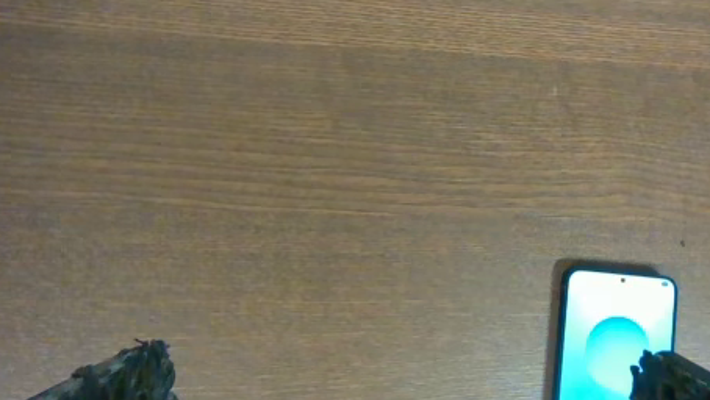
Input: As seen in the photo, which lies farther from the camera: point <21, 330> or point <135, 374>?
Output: point <21, 330>
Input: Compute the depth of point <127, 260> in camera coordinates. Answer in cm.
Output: 31.1cm
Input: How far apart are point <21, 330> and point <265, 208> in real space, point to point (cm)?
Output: 15.0cm
